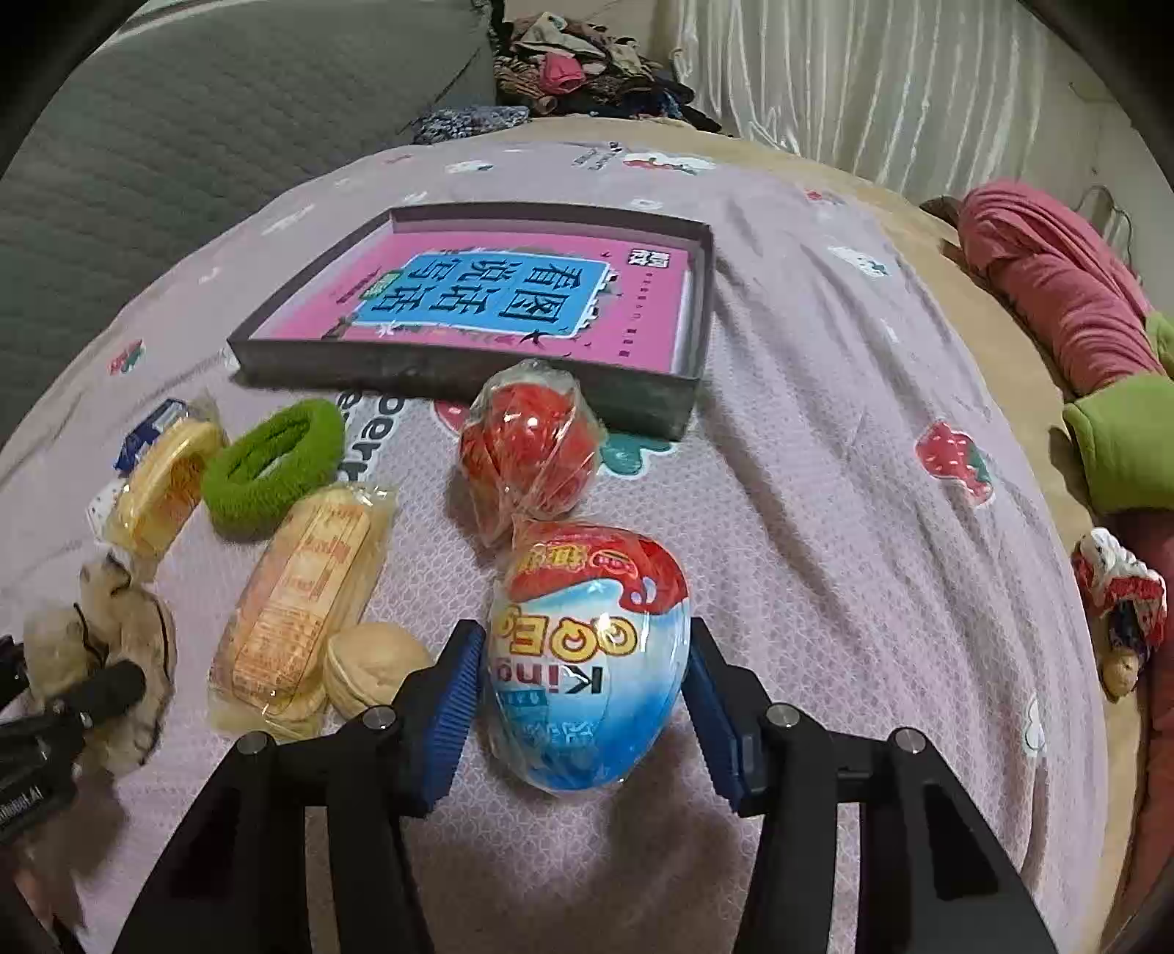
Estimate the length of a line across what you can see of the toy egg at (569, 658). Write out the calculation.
Real span: about 4.6 cm
Opposite edges: (487, 647), (683, 674)
Span in the image = sqrt((683 - 487)^2 + (674 - 647)^2) = 198 px
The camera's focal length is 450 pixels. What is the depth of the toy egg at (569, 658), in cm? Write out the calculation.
Depth = focal length * real span / span in the image = 450 * 4.6 / 198 = 10.5 cm
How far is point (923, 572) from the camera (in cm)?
15.5
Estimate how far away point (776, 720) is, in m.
0.073
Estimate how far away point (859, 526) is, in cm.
17.0
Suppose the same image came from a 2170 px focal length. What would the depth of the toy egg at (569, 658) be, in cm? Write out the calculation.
Depth = focal length * real span / span in the image = 2170 * 4.6 / 198 = 50.4 cm
